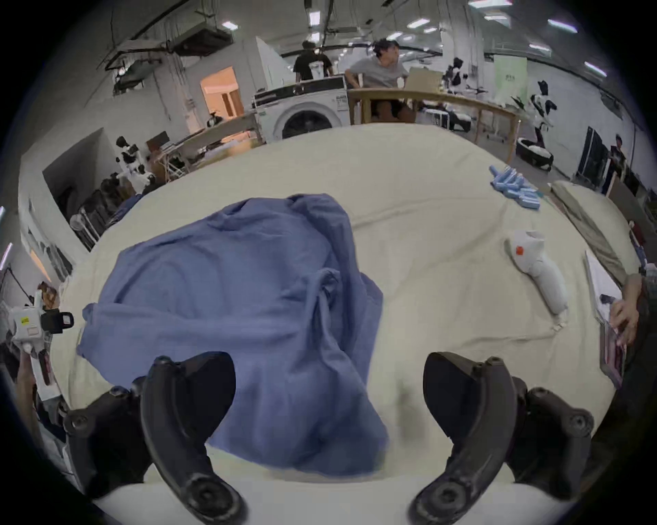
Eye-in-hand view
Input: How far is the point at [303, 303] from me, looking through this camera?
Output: Maybe 18.4 centimeters.
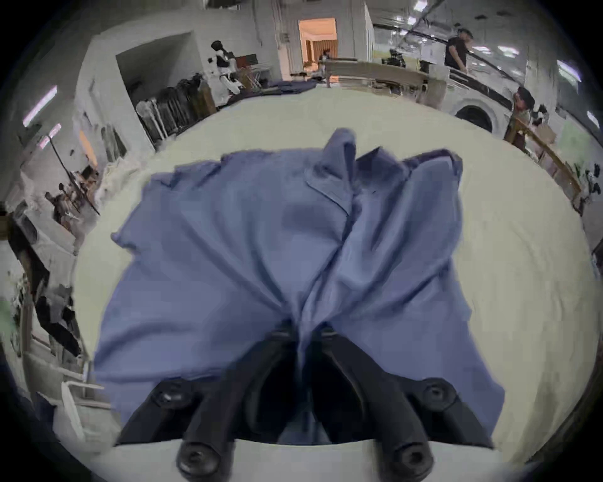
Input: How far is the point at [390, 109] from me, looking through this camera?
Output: Maybe 39.1 centimeters.
